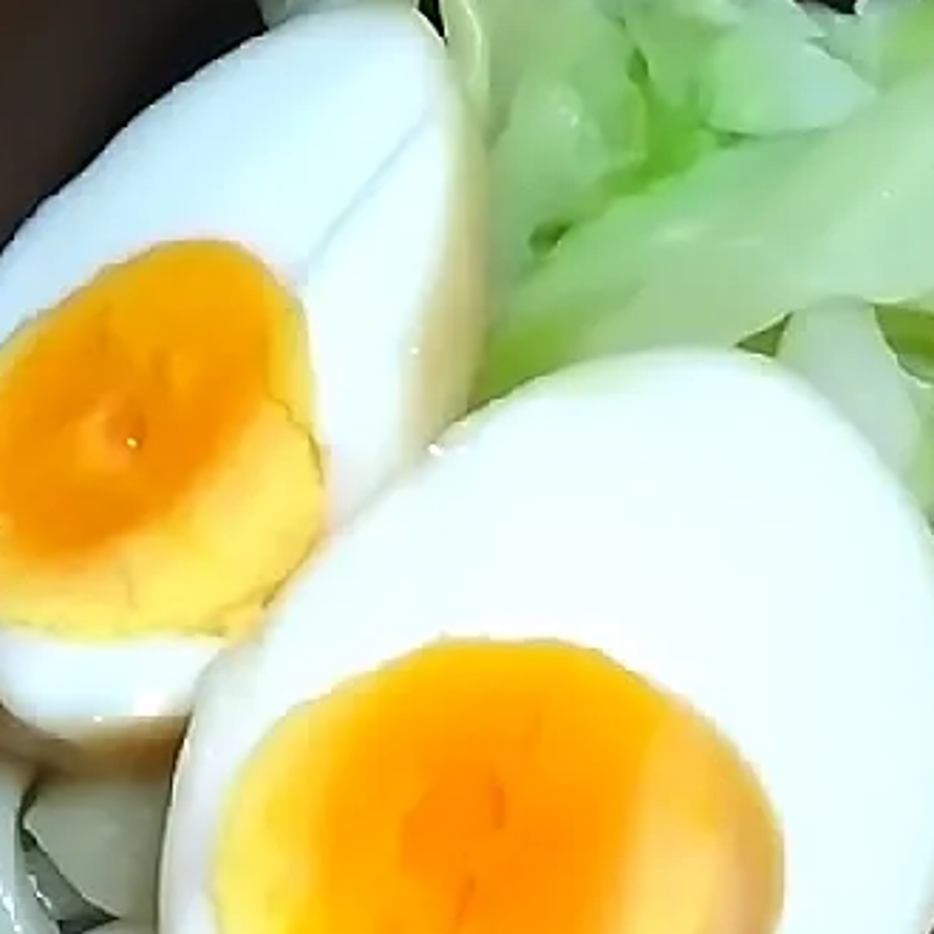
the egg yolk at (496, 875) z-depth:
30 cm.
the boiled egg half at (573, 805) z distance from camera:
30 cm.
